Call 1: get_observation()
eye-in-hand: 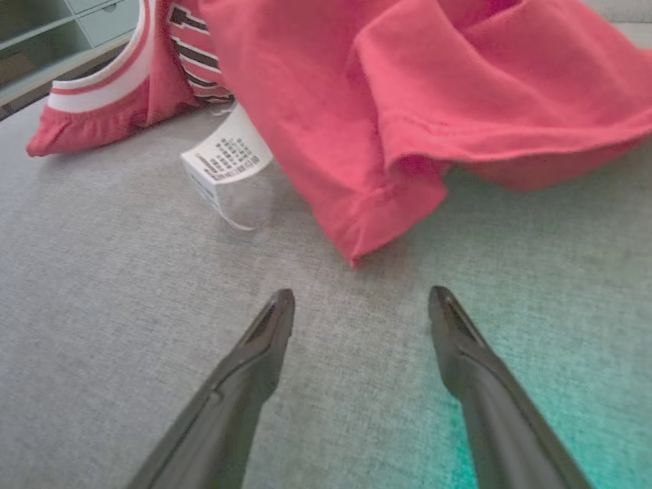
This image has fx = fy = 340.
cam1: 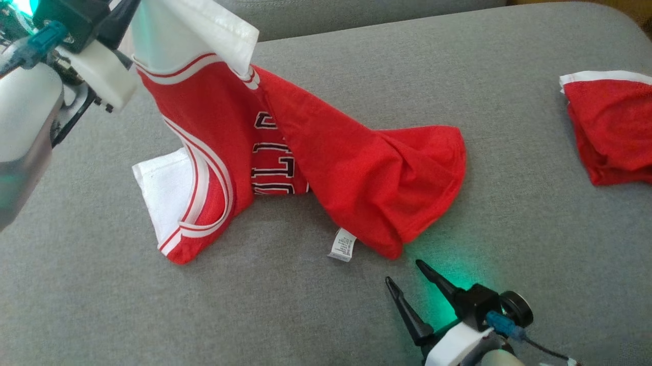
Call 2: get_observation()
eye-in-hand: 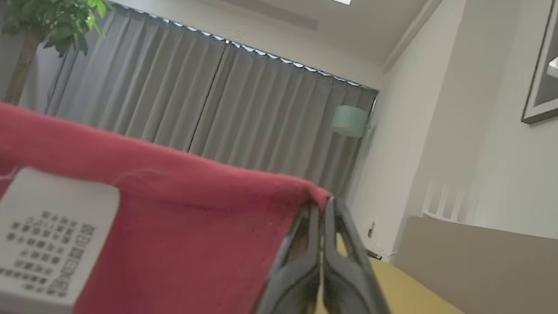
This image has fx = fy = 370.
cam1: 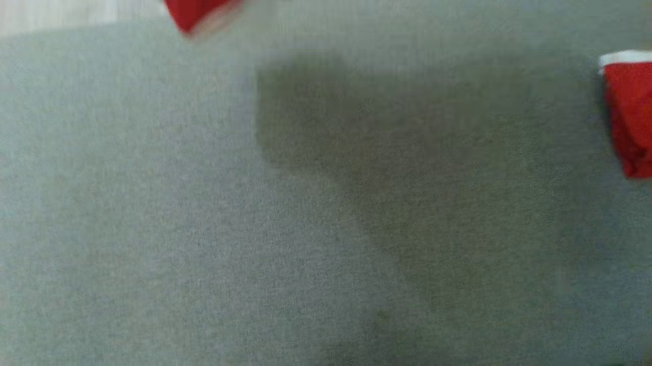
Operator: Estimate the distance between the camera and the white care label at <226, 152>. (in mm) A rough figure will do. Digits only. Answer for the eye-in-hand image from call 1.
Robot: 139
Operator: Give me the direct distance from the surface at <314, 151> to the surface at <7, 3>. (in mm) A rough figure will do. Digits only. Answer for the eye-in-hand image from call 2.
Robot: 2667
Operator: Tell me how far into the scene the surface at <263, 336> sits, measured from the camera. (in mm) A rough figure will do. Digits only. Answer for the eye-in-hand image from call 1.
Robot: 86
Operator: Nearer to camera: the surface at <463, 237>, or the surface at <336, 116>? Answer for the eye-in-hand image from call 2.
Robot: surface at <463, 237>
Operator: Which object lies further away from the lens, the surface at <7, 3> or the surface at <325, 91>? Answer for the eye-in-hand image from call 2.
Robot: surface at <325, 91>
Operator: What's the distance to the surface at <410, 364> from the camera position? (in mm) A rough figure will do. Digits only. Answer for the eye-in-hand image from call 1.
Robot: 96
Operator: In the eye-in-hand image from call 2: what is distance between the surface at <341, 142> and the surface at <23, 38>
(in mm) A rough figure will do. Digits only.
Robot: 2816
